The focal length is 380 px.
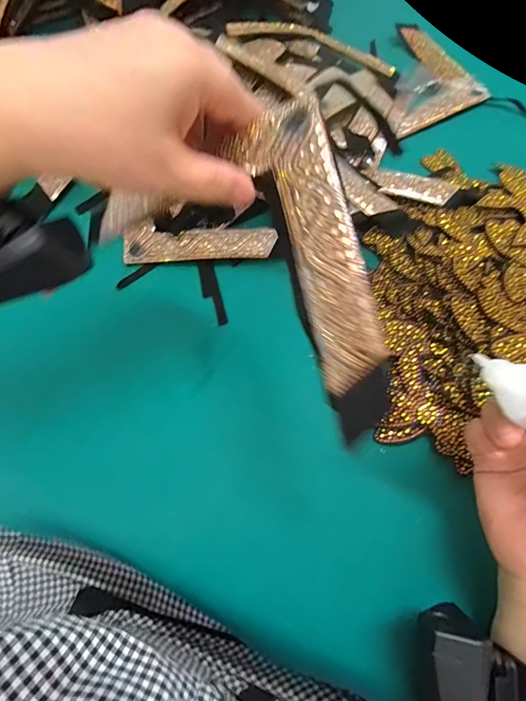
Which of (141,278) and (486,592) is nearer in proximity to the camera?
(486,592)

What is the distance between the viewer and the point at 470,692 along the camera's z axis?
201mm

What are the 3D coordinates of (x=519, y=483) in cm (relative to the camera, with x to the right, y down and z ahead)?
(15.6, 8.1, 23.0)

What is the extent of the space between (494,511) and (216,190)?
0.808ft

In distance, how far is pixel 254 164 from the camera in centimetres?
20.4

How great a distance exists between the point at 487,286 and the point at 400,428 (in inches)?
5.74

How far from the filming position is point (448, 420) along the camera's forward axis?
0.29 meters

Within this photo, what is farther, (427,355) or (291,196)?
(427,355)

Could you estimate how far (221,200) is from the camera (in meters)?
0.20

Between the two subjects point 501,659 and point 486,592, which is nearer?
point 501,659

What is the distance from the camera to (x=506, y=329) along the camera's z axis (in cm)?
30.0

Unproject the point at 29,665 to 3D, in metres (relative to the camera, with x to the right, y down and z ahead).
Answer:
(-0.114, 0.155, 0.186)

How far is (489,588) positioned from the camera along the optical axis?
23.5 cm

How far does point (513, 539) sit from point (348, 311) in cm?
16.6

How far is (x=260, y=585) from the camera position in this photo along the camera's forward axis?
0.36 m

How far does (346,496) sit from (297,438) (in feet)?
0.23

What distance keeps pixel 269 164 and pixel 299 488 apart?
28.3cm

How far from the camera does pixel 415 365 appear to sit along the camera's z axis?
12.11 inches

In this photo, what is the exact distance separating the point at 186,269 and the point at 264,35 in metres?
0.30

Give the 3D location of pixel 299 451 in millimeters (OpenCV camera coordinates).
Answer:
(36, 98, 366)

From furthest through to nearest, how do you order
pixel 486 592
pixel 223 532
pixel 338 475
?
pixel 223 532 → pixel 338 475 → pixel 486 592

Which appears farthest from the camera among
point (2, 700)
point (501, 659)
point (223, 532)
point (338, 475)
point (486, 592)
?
point (223, 532)

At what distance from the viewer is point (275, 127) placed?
19.9cm
